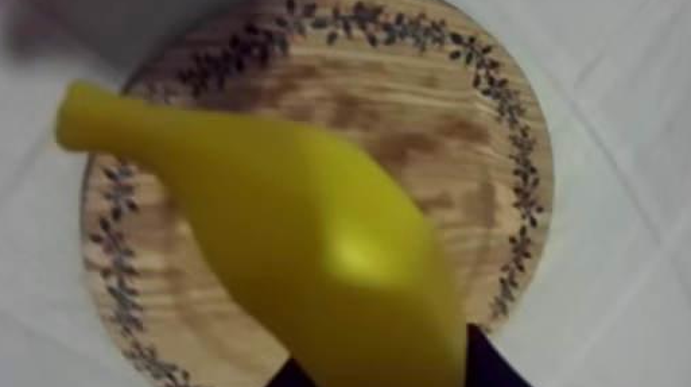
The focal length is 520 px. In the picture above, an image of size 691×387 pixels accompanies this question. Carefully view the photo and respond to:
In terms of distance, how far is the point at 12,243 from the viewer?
25.3 cm

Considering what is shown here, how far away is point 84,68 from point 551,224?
1.047 feet

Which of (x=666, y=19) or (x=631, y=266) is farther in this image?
(x=631, y=266)

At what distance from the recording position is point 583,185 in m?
0.355

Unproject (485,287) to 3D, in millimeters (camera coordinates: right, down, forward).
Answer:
(97, 66, 350)

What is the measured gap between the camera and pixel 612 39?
0.317m

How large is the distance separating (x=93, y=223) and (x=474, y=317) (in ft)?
0.850

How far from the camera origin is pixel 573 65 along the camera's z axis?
314mm

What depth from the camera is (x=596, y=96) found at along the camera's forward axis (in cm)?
32.9

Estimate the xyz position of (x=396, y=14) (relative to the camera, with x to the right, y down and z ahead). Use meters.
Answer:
(0.026, -0.093, 0.259)

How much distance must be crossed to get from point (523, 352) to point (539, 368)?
0.037 m

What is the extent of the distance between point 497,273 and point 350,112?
0.515ft

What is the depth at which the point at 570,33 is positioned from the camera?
0.999ft

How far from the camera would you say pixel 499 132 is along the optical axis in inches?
12.04

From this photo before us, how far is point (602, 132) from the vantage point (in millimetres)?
343

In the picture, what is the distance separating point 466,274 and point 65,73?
0.275m

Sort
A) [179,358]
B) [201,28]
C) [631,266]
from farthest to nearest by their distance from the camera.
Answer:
[631,266] → [179,358] → [201,28]

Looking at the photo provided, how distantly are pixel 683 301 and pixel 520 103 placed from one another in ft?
1.142

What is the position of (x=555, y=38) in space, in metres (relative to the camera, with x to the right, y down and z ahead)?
(0.133, -0.099, 0.302)

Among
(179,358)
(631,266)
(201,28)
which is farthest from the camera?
(631,266)

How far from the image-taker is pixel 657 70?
34.0 centimetres

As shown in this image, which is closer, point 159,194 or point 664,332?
point 159,194
